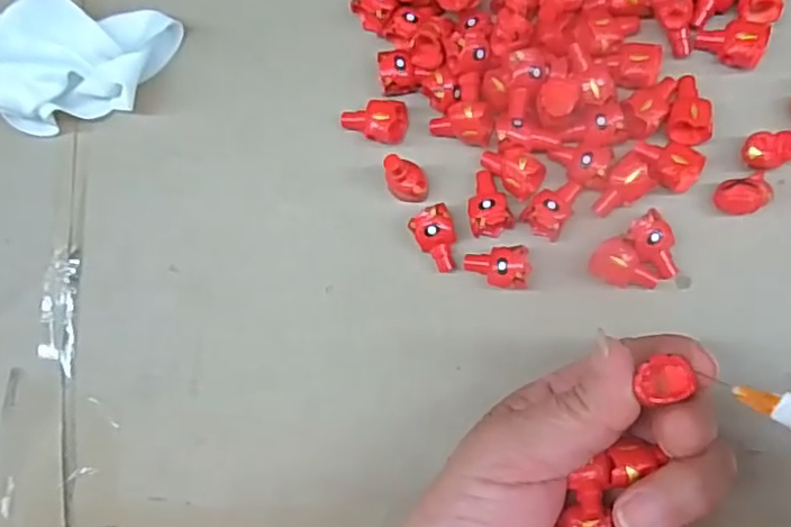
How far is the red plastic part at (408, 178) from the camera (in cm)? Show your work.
Endpoints: (405, 158), (405, 203)
Physical span: about 1.8 cm
Apparent span = 203 - 158 = 45 px
Focal length: about 680 px
Depth = focal length * physical span / apparent span = 680 * 1.8 / 45 = 27.2 cm
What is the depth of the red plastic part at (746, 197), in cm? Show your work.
Endpoints: (713, 204), (772, 188)
Physical span: about 2.4 cm
Apparent span = sqrt((772 - 713)^2 + (204 - 188)^2) = 61 px
Depth = focal length * physical span / apparent span = 680 * 2.4 / 61 = 26.8 cm
